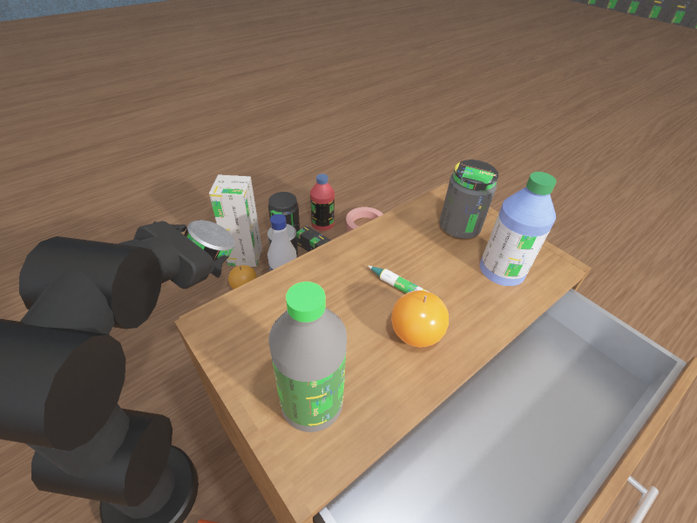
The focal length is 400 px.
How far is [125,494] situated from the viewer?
0.45 meters

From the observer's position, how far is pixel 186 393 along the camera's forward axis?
0.75 m

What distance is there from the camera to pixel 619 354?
1.890ft

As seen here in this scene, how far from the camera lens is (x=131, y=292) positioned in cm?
48.4

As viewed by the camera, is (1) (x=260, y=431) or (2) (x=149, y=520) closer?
(1) (x=260, y=431)

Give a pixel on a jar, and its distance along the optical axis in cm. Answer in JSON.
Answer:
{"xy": [468, 198], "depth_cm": 56.5}

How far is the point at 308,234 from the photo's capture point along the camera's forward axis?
1.02 metres

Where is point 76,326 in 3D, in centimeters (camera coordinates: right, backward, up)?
(-27.3, -39.7, -6.5)

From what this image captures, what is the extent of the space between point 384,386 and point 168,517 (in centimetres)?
41.0

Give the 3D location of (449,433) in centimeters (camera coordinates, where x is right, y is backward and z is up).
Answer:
(12.8, -50.3, -21.9)

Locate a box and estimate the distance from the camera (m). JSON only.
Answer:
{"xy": [238, 217], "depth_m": 0.883}

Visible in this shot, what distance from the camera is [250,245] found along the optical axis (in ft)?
3.09

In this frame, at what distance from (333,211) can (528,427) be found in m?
0.72

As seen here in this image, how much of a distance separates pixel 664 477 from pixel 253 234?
0.92 meters

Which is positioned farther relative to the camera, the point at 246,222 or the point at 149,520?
the point at 246,222

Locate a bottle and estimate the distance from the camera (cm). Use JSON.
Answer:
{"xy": [322, 204], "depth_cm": 103.8}

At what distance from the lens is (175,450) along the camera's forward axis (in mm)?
648

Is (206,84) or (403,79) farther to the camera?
(403,79)

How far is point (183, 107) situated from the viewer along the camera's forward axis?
63.34 inches

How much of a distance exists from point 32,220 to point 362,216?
907mm
